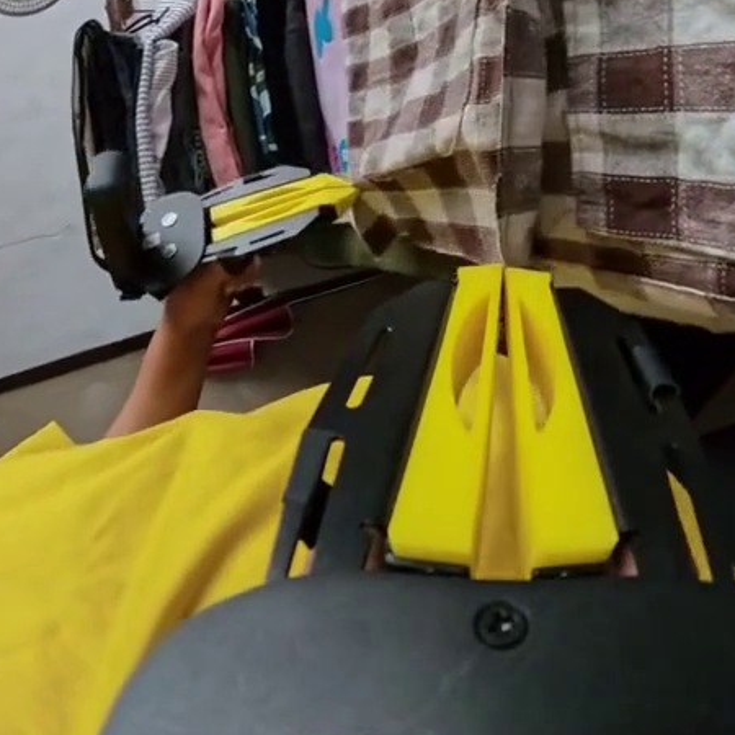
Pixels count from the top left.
The depth of point <688, 106> is 135 mm.
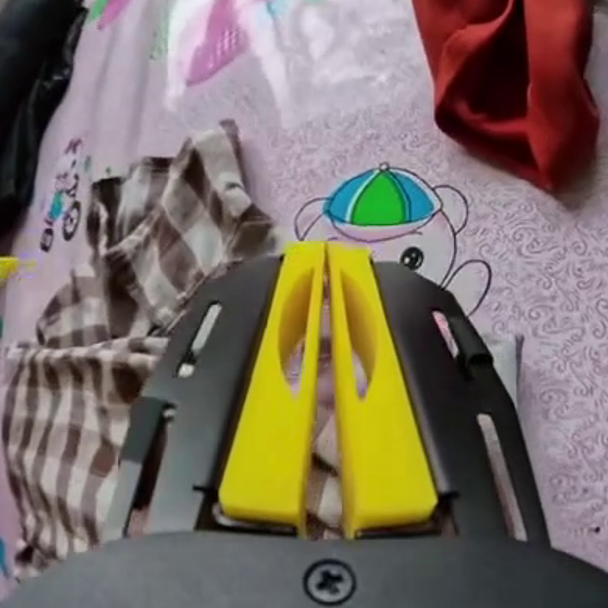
The depth of point <179, 448> is 69 mm.
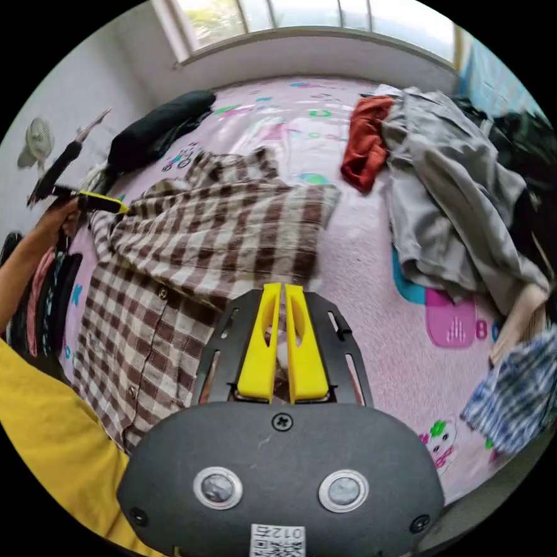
The depth of point <163, 372> is 222 mm.
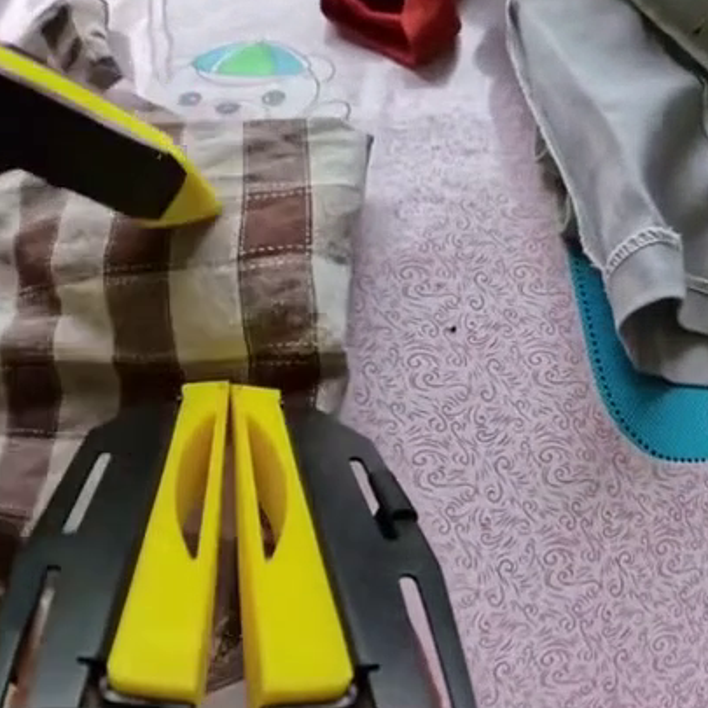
The depth of point <460, 42> is 262 mm.
